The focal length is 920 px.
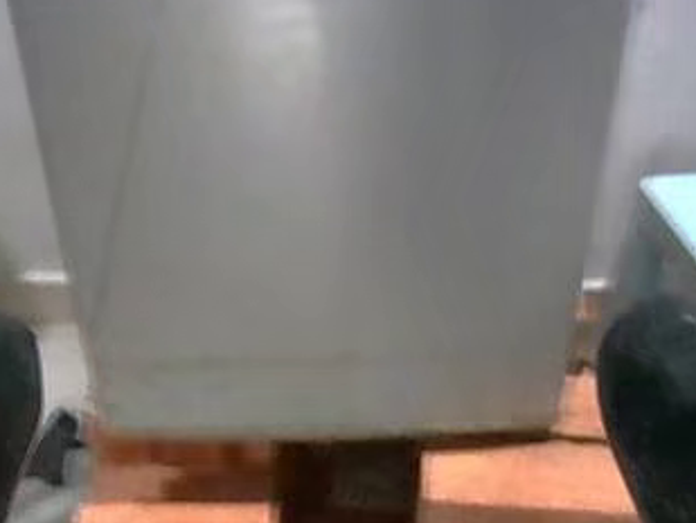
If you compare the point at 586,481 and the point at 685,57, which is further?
the point at 685,57

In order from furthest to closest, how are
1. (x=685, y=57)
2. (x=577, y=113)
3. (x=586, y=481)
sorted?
(x=685, y=57) > (x=586, y=481) > (x=577, y=113)

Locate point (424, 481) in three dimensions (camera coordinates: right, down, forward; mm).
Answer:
(69, 203, 846)

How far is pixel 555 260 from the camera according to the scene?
776 millimetres

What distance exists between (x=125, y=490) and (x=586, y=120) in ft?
1.86

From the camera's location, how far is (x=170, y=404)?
0.83 m

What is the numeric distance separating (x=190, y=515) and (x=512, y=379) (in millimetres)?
339

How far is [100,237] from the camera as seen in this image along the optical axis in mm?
738

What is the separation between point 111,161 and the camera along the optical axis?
27.39 inches

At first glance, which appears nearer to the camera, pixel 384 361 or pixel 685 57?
pixel 384 361

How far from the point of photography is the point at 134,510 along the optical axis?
89.4 cm

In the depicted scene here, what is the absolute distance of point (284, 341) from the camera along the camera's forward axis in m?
0.80

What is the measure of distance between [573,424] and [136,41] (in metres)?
0.54

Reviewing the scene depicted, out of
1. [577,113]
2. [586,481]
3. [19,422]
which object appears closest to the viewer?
[19,422]

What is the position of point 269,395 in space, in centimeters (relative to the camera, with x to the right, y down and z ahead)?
(-7.3, 12.2, 82.6)

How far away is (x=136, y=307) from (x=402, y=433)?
10.84 inches

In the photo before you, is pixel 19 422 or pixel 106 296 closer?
pixel 19 422

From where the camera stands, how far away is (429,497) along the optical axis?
2.728 feet

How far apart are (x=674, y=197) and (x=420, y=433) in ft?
1.38

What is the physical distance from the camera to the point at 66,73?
65.6 centimetres

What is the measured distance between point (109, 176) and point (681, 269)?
2.015ft

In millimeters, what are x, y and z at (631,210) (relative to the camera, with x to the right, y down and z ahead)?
(345, -60, 1165)

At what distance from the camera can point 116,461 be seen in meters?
0.94
